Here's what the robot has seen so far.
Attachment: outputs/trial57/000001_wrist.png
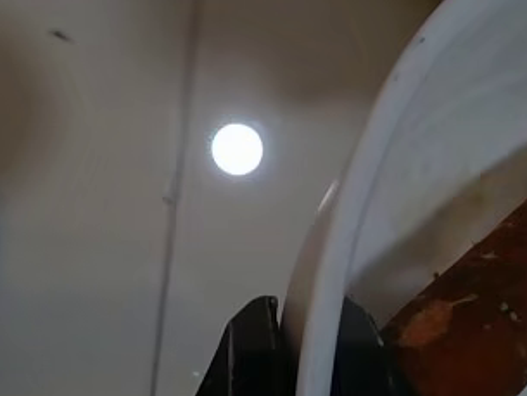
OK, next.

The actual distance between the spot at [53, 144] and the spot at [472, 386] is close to 55cm.
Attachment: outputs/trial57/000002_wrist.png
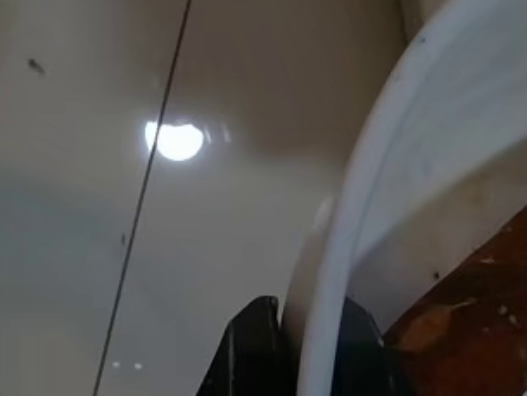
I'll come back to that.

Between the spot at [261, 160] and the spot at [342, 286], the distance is 59cm.
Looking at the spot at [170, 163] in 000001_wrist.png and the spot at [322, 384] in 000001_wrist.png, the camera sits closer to the spot at [322, 384] in 000001_wrist.png.
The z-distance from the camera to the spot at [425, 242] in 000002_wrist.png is 13cm.
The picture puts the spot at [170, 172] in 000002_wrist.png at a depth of 64cm.
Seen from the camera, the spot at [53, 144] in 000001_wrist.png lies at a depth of 60cm.
